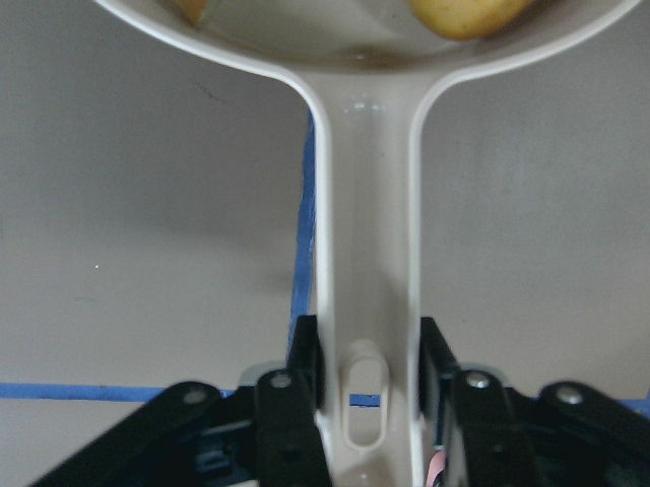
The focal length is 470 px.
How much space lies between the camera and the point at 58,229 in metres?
0.232

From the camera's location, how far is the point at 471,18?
0.510 ft

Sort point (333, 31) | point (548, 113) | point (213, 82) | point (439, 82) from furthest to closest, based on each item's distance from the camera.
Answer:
1. point (548, 113)
2. point (213, 82)
3. point (333, 31)
4. point (439, 82)

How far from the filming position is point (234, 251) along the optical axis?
24.3 cm

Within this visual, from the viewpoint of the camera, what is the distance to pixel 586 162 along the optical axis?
251 millimetres

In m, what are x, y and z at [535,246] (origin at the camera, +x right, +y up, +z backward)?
(0.113, -0.002, -0.258)

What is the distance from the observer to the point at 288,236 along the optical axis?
0.244m

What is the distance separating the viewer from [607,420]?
97 mm

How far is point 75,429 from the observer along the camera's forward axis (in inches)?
10.13

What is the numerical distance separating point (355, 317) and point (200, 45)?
94 millimetres

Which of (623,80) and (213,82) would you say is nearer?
(213,82)

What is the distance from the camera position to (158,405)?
0.098 m

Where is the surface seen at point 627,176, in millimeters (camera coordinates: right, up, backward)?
(162, 36, -255)

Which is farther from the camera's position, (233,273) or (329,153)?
(233,273)

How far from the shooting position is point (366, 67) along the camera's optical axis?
152 mm

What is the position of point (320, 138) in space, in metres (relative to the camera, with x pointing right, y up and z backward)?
(-0.003, 0.031, -0.140)

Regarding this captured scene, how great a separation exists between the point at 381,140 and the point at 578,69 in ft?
0.519

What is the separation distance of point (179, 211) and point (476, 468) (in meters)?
0.193

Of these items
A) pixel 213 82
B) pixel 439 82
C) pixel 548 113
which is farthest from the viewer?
pixel 548 113

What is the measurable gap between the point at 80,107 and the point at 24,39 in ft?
0.117

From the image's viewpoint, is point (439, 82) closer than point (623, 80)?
Yes

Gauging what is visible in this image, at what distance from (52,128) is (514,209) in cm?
23.4

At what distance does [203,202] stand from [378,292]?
0.124 metres
